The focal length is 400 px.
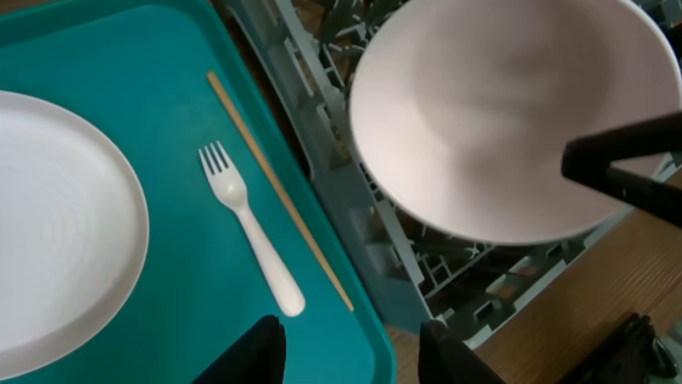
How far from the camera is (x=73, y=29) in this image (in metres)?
0.299

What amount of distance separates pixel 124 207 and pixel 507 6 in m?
0.280

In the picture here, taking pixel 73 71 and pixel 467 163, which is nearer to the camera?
pixel 467 163

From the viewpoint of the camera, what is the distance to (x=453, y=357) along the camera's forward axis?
0.235 feet

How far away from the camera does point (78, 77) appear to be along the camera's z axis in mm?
298

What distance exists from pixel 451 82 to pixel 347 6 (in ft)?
0.639

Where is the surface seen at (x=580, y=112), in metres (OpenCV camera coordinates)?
(0.113, -0.037, 0.182)

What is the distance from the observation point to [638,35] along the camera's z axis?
153 mm

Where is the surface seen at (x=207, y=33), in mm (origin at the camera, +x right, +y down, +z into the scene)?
(-110, -131, 331)

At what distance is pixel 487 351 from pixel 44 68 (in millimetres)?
474

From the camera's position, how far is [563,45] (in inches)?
6.71

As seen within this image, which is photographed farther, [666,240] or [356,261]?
[666,240]

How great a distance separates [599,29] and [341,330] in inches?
11.69

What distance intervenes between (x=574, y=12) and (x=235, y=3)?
241 mm

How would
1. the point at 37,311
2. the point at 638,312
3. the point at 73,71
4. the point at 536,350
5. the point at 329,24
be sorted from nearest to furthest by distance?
the point at 37,311 → the point at 73,71 → the point at 329,24 → the point at 536,350 → the point at 638,312

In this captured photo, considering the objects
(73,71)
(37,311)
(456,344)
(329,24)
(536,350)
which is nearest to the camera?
(456,344)

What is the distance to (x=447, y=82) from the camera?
0.196 metres

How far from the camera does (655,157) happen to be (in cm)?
12.8

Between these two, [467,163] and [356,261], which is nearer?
[467,163]

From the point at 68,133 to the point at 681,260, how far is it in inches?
30.02

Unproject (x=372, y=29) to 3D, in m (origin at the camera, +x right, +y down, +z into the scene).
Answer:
(0.030, -0.153, 0.373)

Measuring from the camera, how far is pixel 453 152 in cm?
21.0

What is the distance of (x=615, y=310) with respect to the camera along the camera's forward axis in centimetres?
50.1
